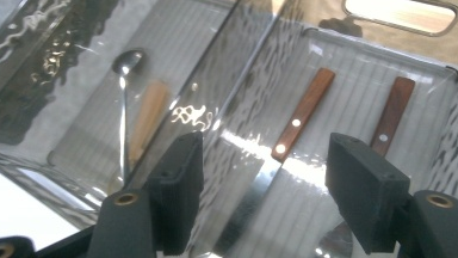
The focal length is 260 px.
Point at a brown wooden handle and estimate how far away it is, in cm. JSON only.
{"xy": [323, 78], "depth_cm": 23.6}
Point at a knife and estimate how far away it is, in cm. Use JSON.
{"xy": [252, 200], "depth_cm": 22.6}
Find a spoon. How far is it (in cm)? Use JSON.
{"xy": [127, 63], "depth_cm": 29.2}
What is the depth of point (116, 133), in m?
0.270
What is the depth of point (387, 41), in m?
0.242
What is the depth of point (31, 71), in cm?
22.9
